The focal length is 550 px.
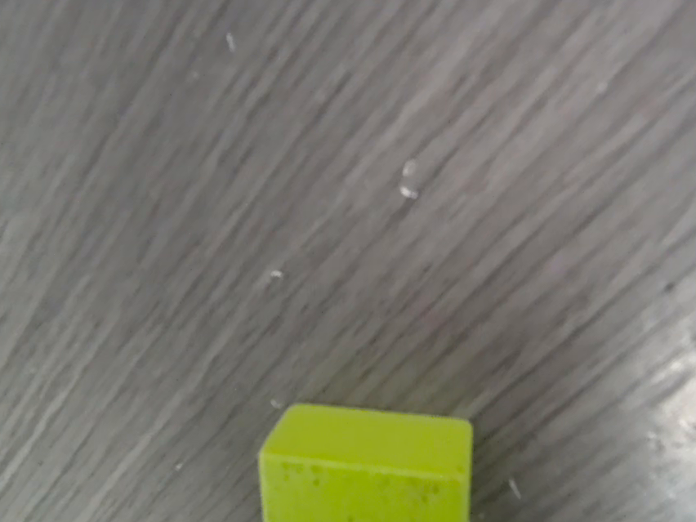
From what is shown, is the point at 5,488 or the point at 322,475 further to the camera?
the point at 5,488

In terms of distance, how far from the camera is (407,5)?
7.1cm

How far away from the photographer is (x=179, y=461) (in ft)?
0.331

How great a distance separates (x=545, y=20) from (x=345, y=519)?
0.066 m

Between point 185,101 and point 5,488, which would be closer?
point 185,101

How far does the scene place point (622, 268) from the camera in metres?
0.071

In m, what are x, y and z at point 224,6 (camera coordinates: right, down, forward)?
(-0.017, -0.032, 0.078)

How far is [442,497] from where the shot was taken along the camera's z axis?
0.070m

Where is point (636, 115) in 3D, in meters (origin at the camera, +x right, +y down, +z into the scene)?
(0.036, -0.017, 0.067)

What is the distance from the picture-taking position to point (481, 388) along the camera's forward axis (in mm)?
80

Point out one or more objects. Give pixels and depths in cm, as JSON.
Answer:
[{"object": "short matte lime-green brick", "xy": [367, 521], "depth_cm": 7.3}]

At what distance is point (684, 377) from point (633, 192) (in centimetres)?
2.5

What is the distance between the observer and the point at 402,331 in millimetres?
82

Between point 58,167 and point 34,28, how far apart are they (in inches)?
0.75

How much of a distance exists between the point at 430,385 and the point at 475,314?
13 millimetres

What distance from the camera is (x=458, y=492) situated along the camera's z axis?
0.070 m

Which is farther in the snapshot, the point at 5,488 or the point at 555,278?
the point at 5,488

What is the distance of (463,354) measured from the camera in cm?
8.0
